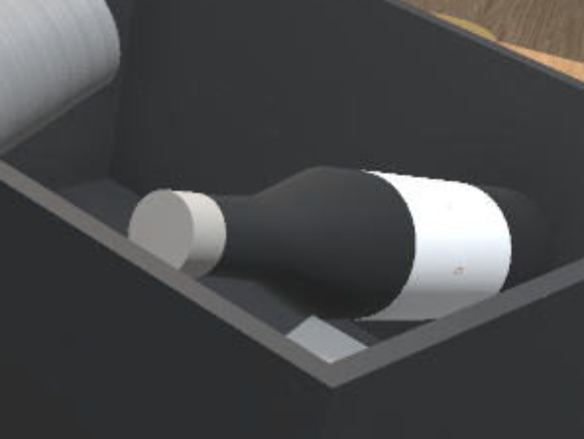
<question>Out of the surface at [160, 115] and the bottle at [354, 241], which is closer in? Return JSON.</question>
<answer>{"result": "bottle at [354, 241]"}</answer>
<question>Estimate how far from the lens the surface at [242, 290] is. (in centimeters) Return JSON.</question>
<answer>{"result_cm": 86.3}</answer>
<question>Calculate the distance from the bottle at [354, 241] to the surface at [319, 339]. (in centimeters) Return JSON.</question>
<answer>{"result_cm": 3.9}</answer>
